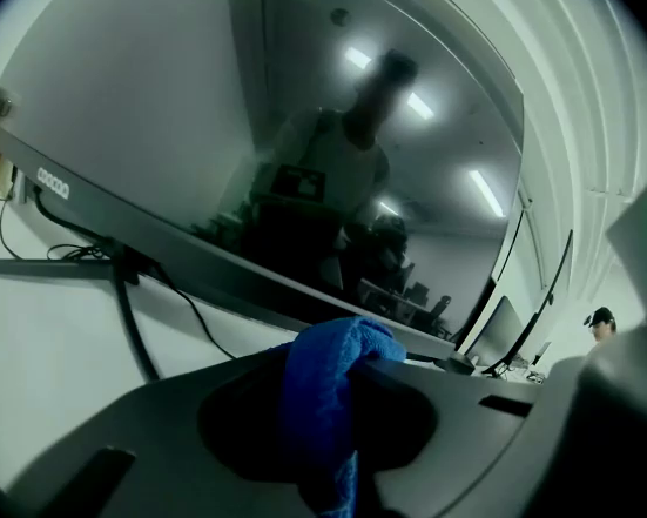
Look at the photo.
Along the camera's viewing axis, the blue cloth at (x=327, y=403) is 0.063 metres out.
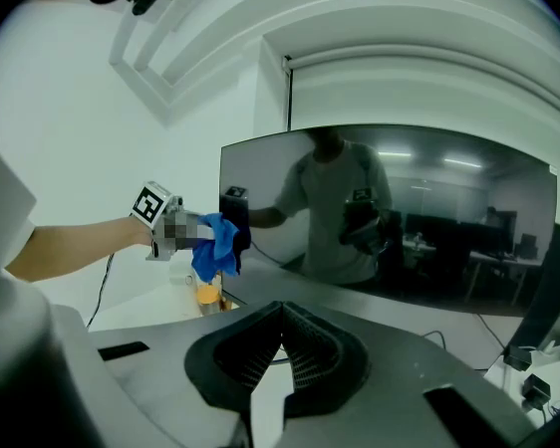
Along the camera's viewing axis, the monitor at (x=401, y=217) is 0.154 metres out.
